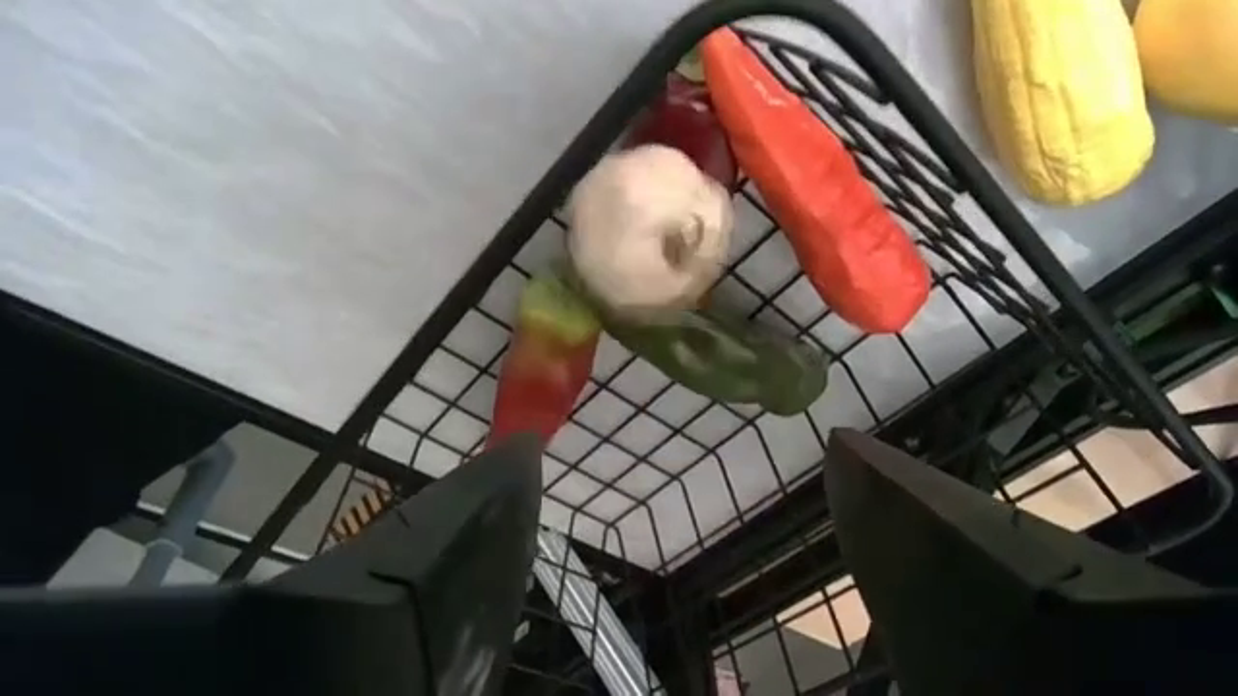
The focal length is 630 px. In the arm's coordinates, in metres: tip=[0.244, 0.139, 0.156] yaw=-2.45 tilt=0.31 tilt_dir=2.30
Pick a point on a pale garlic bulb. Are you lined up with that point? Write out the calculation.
Pale garlic bulb: at (648, 229)
Where the gripper would land: (659, 207)
Error right in the picture ≈ -0.003 m
Error up in the picture ≈ -0.007 m
Picture right, in the arm's axes = (cos(yaw), sin(yaw)) = (cos(-2.45), sin(-2.45)) = (-0.770, -0.638)
Picture up, in the arm's axes = (-sin(yaw), cos(yaw)) = (0.638, -0.770)
Move = error right × picture right + error up × picture up = -0.003 × (-0.770, -0.638) + (-0.007) × (0.638, -0.770) = (-0.002, 0.007) m
New position = tip + move = (0.244, 0.139) + (-0.002, 0.007) = (0.242, 0.146) m
Length of the move = √((-0.002)² + 0.007²) = 0.007 m
Lined up (within 0.02 m)? 0.007 < 0.02, so yes
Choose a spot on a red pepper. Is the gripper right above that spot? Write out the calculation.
Red pepper: at (527, 377)
Where the gripper would land: (659, 207)
Error right in the picture ≈ -0.051 m
Error up in the picture ≈ -0.093 m
Picture right, in the arm's axes = (cos(yaw), sin(yaw)) = (cos(-2.45), sin(-2.45)) = (-0.770, -0.638)
Picture up, in the arm's axes = (-sin(yaw), cos(yaw)) = (0.638, -0.770)
Move = error right × picture right + error up × picture up = -0.051 × (-0.770, -0.638) + (-0.093) × (0.638, -0.770) = (-0.020, 0.104) m
New position = tip + move = (0.244, 0.139) + (-0.020, 0.104) = (0.224, 0.243) m
Length of the move = √((-0.020)² + 0.104²) = 0.106 m
Lined up (within 0.02 m)? 0.106 ≥ 0.02, so no
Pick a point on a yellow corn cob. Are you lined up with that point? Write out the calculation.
Yellow corn cob: at (1059, 97)
Where the gripper would land: (659, 207)
Error right in the picture ≈ 0.128 m
Error up in the picture ≈ 0.023 m
Picture right, in the arm's axes = (cos(yaw), sin(yaw)) = (cos(-2.45), sin(-2.45)) = (-0.770, -0.638)
Picture up, in the arm's axes = (-sin(yaw), cos(yaw)) = (0.638, -0.770)
Move = error right × picture right + error up × picture up = 0.128 × (-0.770, -0.638) + 0.023 × (0.638, -0.770) = (-0.084, -0.099) m
New position = tip + move = (0.244, 0.139) + (-0.084, -0.099) = (0.160, 0.040) m
Length of the move = √((-0.084)² + (-0.099)²) = 0.130 m
Lined up (within 0.02 m)? 0.130 ≥ 0.02, so no
